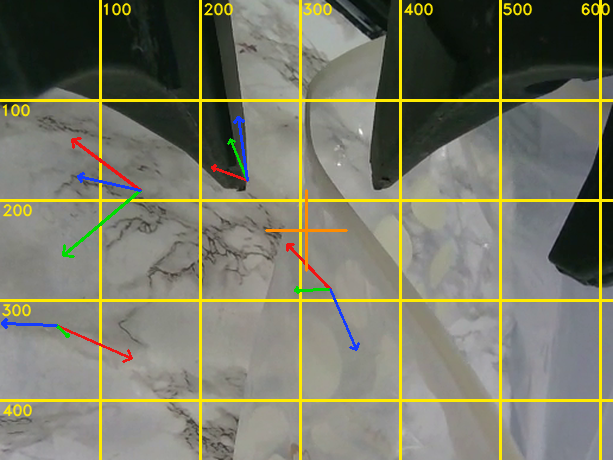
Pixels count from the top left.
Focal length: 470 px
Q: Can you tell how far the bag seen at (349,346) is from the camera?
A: 305 millimetres.
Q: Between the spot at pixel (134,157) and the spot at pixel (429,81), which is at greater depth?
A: The spot at pixel (134,157).
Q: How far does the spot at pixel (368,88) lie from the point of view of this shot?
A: 363 millimetres.
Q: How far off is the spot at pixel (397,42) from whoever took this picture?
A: 114 millimetres.
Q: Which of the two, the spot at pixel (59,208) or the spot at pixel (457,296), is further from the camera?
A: The spot at pixel (457,296).
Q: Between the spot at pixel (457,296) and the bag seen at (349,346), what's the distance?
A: 155 millimetres.
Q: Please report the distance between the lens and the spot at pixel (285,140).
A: 296 millimetres.
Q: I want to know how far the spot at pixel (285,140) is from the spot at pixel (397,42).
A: 185 millimetres.
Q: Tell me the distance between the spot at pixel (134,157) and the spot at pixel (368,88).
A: 205 millimetres.
